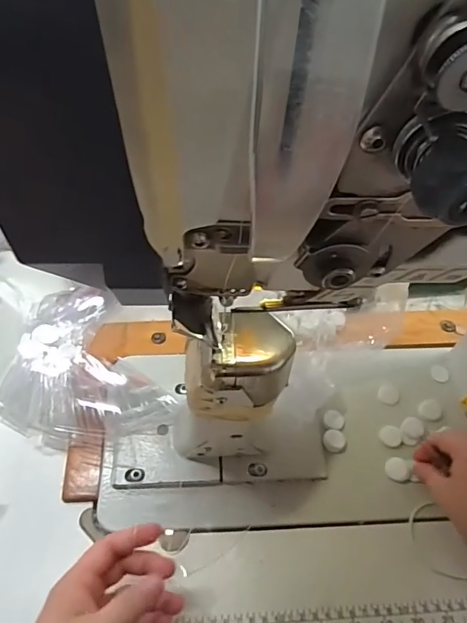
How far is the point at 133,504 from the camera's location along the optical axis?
15.85 inches

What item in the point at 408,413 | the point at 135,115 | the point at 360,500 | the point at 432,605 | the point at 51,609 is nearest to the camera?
the point at 135,115

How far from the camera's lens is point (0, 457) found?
438mm

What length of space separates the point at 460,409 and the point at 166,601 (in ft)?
1.107

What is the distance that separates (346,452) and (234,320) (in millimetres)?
213

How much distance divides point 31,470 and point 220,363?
0.253 m

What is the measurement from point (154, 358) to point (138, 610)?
23.5cm

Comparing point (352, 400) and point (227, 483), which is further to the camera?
point (352, 400)

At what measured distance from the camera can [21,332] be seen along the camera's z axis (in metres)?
0.507

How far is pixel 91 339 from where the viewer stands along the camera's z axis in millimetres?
512

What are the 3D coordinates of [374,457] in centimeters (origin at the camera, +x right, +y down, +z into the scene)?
(13.7, 14.1, 44.1)

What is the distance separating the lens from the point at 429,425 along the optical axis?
453mm

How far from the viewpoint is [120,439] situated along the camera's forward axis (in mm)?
435

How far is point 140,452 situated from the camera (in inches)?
16.93

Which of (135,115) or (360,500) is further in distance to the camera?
(360,500)

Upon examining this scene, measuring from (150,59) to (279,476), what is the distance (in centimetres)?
38.3

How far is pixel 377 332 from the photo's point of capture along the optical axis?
0.520 m

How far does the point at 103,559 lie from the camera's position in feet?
1.084

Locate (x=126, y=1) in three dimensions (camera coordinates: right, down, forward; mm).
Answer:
(-25, -73, 107)

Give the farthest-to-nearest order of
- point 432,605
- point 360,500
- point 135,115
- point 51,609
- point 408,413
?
1. point 408,413
2. point 360,500
3. point 432,605
4. point 51,609
5. point 135,115

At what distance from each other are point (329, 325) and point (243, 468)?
186 millimetres

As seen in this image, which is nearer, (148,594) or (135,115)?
(135,115)

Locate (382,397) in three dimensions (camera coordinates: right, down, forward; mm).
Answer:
(156, 91, 477)
